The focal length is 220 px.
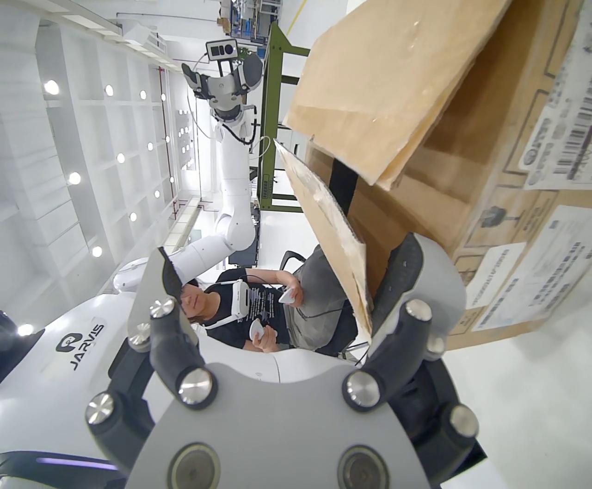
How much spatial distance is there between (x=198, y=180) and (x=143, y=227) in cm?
212.0

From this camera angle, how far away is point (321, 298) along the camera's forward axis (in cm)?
81.2

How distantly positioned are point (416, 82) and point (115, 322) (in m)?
0.463

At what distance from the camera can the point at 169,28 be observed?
498.5 centimetres

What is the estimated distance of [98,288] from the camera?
4.601 meters

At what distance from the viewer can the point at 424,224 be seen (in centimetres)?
11.9

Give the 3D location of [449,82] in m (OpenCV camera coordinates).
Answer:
(0.062, -0.057, 0.077)

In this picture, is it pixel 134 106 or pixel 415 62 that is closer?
pixel 415 62

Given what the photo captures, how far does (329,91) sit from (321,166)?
0.111 metres

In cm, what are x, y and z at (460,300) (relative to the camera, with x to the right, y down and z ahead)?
(6.1, 2.3, 7.2)

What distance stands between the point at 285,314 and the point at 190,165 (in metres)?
7.098

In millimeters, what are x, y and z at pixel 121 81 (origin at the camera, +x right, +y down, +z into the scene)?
(-3903, -3654, 4972)

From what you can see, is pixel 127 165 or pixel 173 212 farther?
pixel 173 212

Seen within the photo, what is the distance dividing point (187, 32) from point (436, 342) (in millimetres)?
7482

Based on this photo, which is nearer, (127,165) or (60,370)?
(60,370)

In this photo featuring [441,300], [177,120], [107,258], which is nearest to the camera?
[441,300]

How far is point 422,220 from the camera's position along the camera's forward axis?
11.9cm

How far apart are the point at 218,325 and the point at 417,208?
3.272 ft

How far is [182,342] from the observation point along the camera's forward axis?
0.225 ft

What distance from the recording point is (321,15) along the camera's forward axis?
246.3 cm

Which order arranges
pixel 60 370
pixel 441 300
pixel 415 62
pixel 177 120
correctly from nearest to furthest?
pixel 441 300 → pixel 415 62 → pixel 60 370 → pixel 177 120

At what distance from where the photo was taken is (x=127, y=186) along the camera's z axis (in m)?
5.367

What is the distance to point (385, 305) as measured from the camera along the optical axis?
0.274 feet
